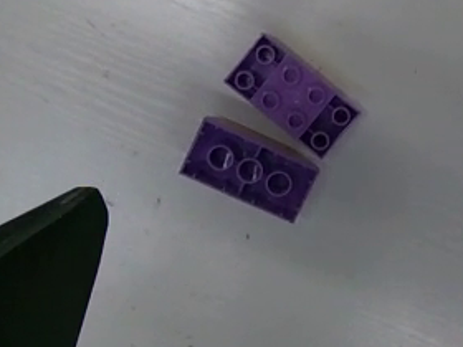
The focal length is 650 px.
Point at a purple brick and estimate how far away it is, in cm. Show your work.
Pixel: (230, 159)
Endpoints: (194, 142), (307, 193)
Span in the image = √((307 − 194)² + (193 − 142)²) = 124 px
True span ≈ 6.2 cm
Depth = focal length × true span ÷ span in the image = 650 × 6.2 ÷ 124 = 32.5 cm
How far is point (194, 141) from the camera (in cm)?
31.9
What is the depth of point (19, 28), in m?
0.33
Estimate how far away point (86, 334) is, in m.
0.36
